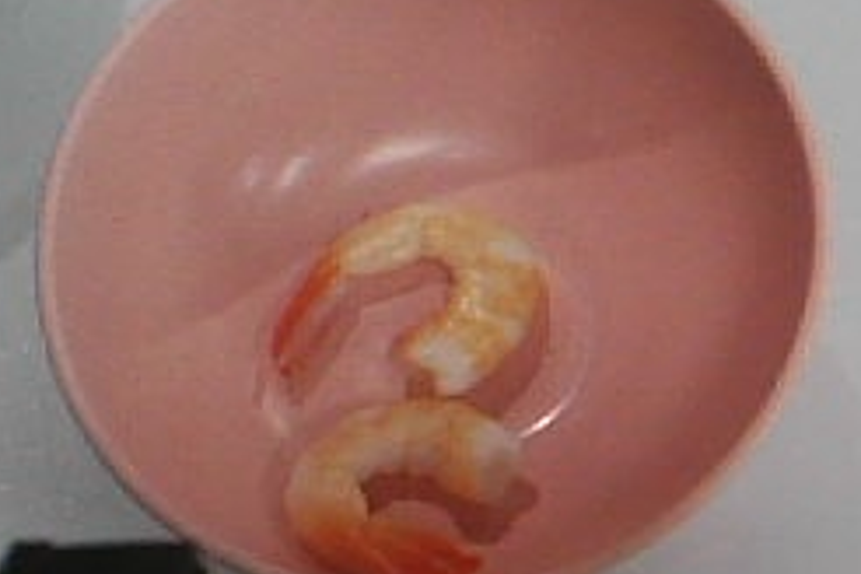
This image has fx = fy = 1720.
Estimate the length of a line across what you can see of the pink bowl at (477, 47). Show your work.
Actual size ≈ 13.3 cm
Edge pixels: (43, 246), (820, 246)
Size in pixels = 820 - 43 = 777 px
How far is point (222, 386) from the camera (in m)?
0.327
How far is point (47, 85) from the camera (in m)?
0.376
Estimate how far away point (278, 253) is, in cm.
34.3
